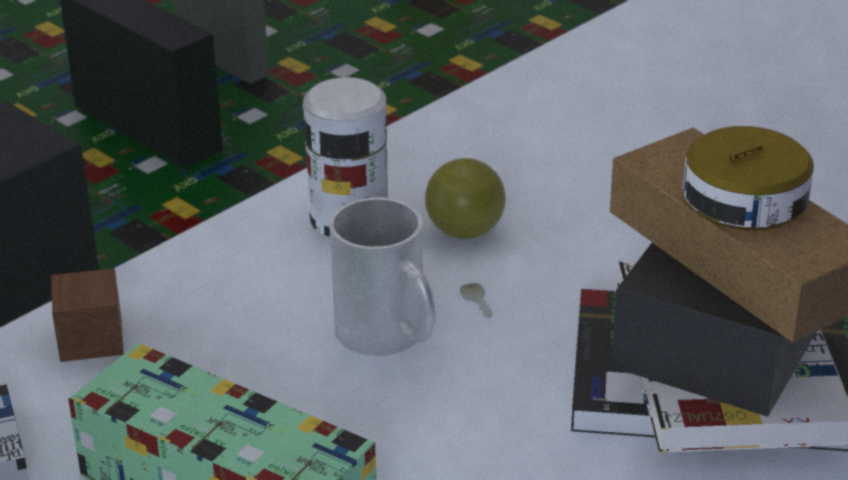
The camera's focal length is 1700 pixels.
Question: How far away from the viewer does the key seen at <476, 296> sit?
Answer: 1.33 m

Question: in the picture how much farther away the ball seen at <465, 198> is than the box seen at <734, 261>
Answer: 0.23 m

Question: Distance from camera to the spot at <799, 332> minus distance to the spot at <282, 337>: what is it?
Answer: -0.19 m

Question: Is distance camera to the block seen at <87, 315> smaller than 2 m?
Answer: Yes

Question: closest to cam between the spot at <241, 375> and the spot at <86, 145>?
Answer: The spot at <241, 375>

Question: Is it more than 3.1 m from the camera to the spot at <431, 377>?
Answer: No

